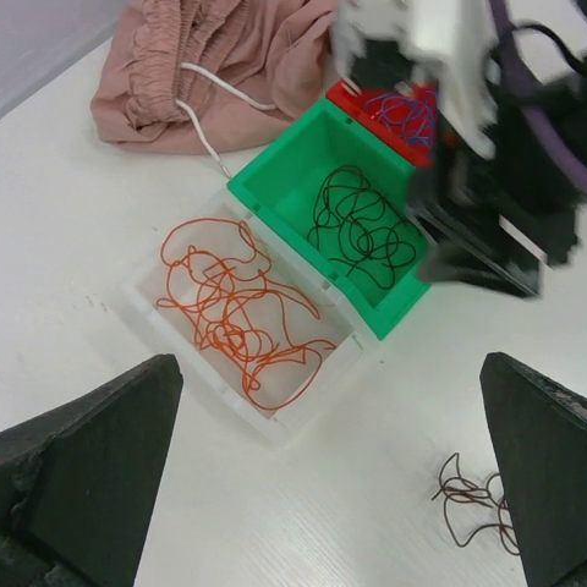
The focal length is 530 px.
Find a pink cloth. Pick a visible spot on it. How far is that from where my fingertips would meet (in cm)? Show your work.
Where the fingertips would meet: at (329, 361), depth ≈ 14.9 cm
Pink cloth: at (253, 39), depth ≈ 54.0 cm
Forward = object depth - fingertip depth = 54.0 - 14.9 = 39.1 cm
Right of the fingertips ≈ -8.3 cm
Down from the fingertips ≈ -28.1 cm
Total distance = sqrt(forward^2 + right^2 + down^2) = sqrt(39.1^2 + (-8.3)^2 + (-28.1)^2) = 48.9 cm
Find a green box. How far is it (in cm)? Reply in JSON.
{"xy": [325, 143], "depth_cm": 50.4}
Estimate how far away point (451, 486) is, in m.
0.44
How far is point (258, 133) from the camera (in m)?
0.52
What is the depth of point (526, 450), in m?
0.11
